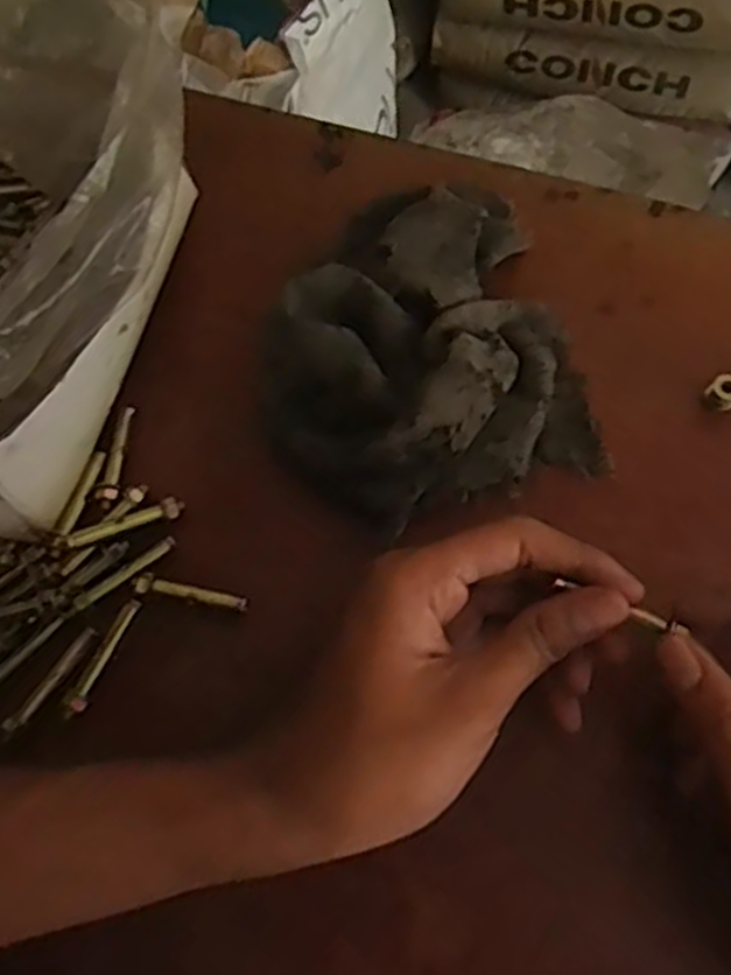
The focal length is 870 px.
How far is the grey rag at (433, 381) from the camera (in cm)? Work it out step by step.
Edges: (380, 197), (470, 504)
Actual size ≈ 14.3 cm
Size in the image = √((470 − 380)² + (504 − 197)²) = 320 px
Depth = focal length × actual size ÷ size in the image = 870 × 14.3 ÷ 320 = 38.9 cm
